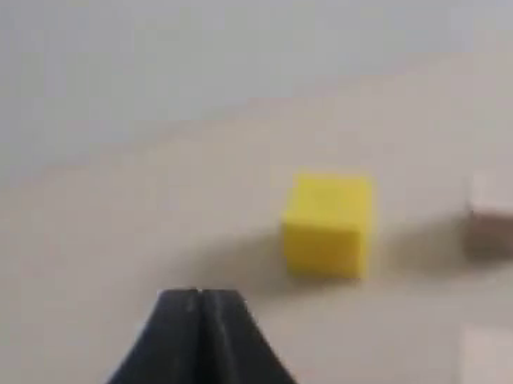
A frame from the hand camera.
[request] How wide does the hand have to open to take the yellow cube?
[reply] around 63 mm
[request] Looking at this photo, what's the depth of the yellow cube?
[reply] around 500 mm
